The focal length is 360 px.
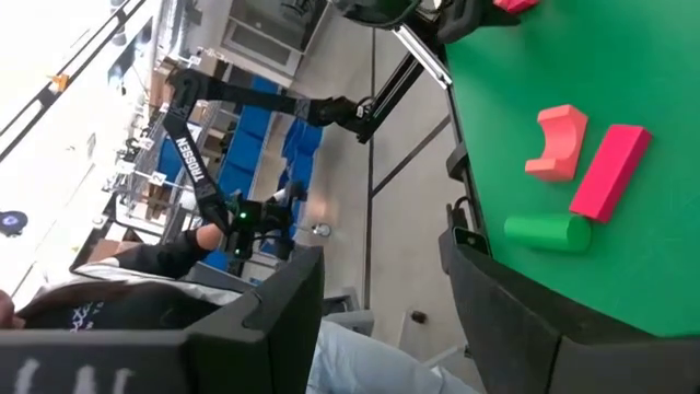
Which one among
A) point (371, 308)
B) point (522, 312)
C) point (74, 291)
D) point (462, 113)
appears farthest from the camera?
point (371, 308)

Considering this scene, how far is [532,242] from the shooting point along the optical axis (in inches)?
11.66

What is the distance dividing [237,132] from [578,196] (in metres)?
3.152

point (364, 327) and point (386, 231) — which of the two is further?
point (386, 231)

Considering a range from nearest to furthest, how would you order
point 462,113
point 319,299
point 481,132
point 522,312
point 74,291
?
point 522,312, point 319,299, point 481,132, point 462,113, point 74,291

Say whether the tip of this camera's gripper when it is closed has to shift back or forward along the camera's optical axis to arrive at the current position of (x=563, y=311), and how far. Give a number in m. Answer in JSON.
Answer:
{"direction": "back", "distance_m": 0.044}

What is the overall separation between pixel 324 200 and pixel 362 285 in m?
1.388

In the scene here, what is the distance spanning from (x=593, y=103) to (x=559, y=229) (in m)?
0.131

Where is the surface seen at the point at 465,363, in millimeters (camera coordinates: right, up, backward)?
(415, -598, -1280)

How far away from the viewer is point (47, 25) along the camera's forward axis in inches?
104.54

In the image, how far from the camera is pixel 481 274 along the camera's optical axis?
85mm

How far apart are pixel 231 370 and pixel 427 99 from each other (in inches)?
95.82

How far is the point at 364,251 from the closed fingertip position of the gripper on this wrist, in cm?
229.0

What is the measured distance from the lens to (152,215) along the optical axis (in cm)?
261.3

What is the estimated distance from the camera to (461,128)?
18.88 inches

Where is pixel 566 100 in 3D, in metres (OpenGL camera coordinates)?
(0.211, 0.097, -0.345)

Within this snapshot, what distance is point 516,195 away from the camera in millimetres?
359

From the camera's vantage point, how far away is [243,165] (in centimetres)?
299.5

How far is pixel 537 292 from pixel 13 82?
343.0 cm

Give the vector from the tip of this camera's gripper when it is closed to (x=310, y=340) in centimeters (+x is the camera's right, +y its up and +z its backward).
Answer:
(-2.0, -1.6, 2.4)

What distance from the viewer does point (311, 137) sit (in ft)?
11.354

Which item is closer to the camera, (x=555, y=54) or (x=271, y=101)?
(x=555, y=54)

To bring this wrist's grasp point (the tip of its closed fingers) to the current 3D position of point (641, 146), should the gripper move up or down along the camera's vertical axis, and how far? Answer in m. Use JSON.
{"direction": "up", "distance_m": 0.058}

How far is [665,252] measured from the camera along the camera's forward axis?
234mm

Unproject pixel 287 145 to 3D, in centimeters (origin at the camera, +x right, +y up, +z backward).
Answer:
(-64.3, 54.5, -356.4)

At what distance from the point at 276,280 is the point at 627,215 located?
28.9cm

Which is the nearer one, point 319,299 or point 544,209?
point 319,299
